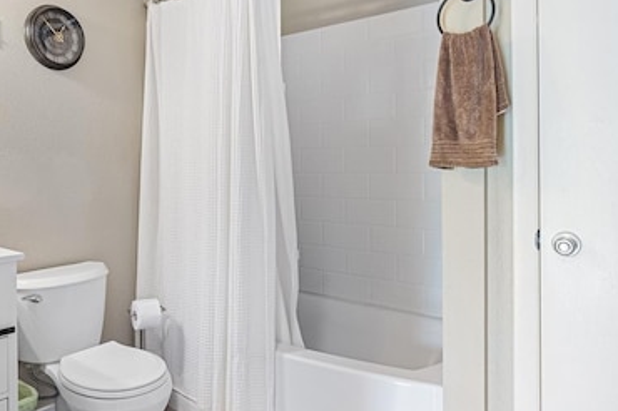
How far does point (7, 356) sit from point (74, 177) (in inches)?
36.4

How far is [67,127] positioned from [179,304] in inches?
38.0

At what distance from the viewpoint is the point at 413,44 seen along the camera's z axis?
2.54 m

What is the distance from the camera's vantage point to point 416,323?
8.47 feet

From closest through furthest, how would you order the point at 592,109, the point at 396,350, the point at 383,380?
the point at 592,109, the point at 383,380, the point at 396,350

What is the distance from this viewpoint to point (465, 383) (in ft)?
5.34

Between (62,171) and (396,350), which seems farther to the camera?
(396,350)

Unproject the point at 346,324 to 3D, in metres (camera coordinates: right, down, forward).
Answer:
(0.18, 0.62, 2.79)

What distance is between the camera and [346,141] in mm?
2796

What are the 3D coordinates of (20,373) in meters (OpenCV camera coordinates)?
(-1.25, 0.73, 2.06)

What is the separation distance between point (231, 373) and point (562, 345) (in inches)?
45.6

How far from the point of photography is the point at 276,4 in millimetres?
2017

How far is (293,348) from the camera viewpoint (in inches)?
82.7

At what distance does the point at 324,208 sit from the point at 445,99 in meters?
1.43

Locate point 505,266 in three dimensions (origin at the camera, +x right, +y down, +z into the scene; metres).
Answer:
(0.54, 0.17, 1.57)

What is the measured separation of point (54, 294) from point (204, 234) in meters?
0.65

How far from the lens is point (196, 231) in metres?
2.20

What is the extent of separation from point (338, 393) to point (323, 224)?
113 centimetres

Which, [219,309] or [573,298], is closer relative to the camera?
[573,298]

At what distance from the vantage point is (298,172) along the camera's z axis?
3.00 metres

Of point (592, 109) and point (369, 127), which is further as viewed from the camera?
point (369, 127)

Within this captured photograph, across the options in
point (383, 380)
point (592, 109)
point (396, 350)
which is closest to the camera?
point (592, 109)

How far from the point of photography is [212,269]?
7.00 feet
